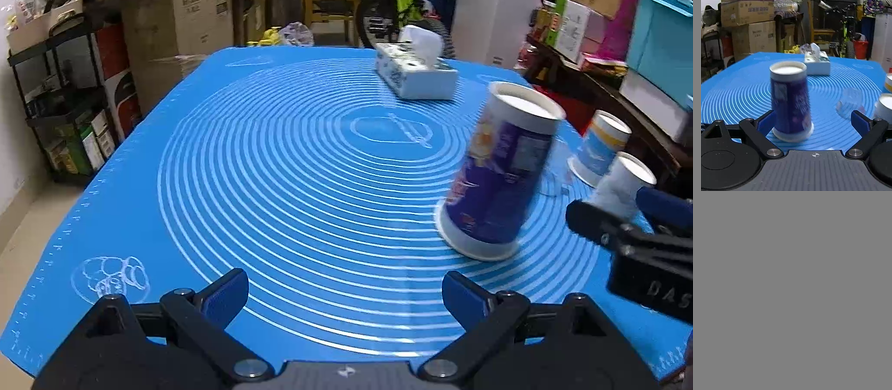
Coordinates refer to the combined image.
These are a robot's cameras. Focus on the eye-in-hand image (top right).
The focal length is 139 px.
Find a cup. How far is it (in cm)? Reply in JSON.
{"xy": [791, 100], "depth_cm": 18.9}
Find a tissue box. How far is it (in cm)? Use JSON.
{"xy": [817, 63], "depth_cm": 44.6}
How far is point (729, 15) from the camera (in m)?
0.837
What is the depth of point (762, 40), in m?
1.127
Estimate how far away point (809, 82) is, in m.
0.417
